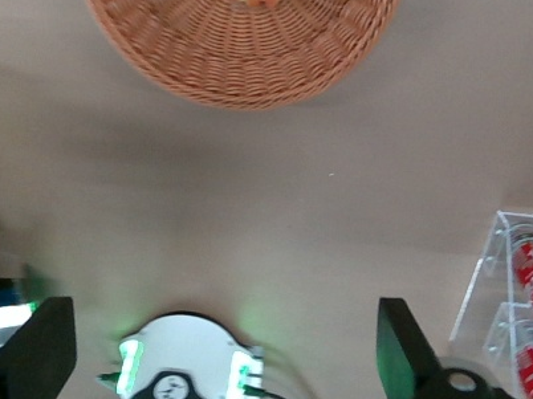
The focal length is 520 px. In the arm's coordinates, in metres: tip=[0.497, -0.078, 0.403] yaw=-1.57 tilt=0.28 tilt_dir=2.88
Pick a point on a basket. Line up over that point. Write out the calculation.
Basket: pixel (147, 15)
Where the gripper would land: (282, 29)
Offset right in the picture ≈ -0.132 m
Offset up in the picture ≈ 0.016 m
Picture right, in the arm's axes = (cos(yaw), sin(yaw)) = (cos(-1.57), sin(-1.57)) = (0.001, -1.000)
Picture up, in the arm's axes = (-sin(yaw), cos(yaw)) = (1.000, 0.001)
Move = offset right * picture right + offset up * picture up = -0.132 * (0.001, -1.000) + 0.016 * (1.000, 0.001) = (0.016, 0.132) m
New position = tip + move = (0.497, -0.078) + (0.016, 0.132) = (0.513, 0.054) m
Length of the move = sqrt(0.016^2 + 0.132^2) = 0.133 m
Lined up before moving (within 0.02 m)? 0.133 >= 0.02, so no
